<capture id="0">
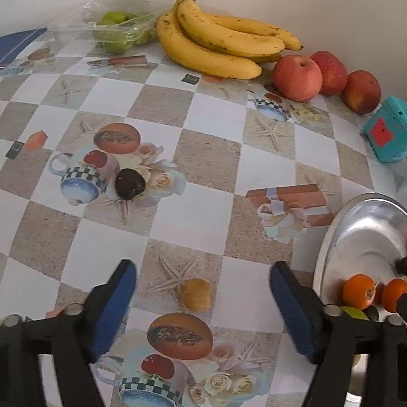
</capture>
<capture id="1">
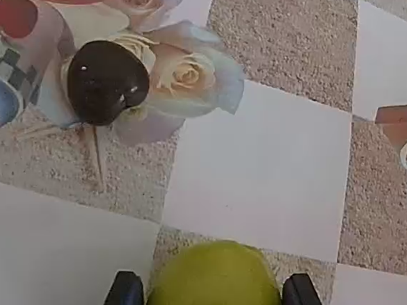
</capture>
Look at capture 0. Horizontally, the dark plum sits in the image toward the left.
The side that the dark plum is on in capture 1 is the left.
